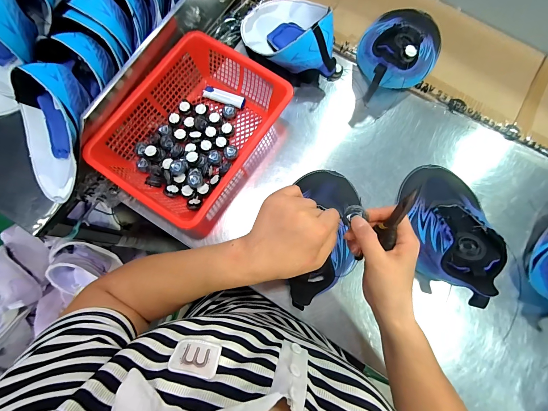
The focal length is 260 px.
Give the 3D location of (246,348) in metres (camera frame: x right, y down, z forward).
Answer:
(-0.026, 0.135, 0.244)

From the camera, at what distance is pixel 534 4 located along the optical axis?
21.59 inches

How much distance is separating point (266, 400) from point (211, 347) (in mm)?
64

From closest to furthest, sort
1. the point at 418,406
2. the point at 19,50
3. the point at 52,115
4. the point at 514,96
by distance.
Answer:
the point at 418,406, the point at 19,50, the point at 52,115, the point at 514,96

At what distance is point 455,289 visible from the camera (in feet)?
1.41

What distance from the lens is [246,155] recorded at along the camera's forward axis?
0.41 m

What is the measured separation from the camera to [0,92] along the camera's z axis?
49.2cm

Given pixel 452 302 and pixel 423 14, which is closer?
pixel 452 302

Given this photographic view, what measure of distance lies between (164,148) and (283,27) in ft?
1.16

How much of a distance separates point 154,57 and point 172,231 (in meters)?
0.31

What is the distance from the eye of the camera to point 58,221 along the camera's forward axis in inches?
18.20

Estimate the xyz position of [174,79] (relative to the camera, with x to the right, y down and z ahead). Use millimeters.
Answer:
(-186, -235, 477)

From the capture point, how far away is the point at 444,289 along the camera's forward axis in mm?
433

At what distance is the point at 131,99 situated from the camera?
43.3cm

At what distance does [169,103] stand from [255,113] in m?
0.17

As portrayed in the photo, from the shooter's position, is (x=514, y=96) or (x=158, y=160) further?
(x=514, y=96)

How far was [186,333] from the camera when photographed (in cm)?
25.0

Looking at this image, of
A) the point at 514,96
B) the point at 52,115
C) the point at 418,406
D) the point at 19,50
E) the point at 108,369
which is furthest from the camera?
the point at 514,96

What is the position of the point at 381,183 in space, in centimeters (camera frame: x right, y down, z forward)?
(19.7, -4.0, 47.4)

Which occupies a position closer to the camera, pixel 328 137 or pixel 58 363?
pixel 58 363

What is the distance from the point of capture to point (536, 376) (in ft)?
1.32

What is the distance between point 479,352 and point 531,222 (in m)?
0.24

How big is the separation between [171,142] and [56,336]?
1.107 ft
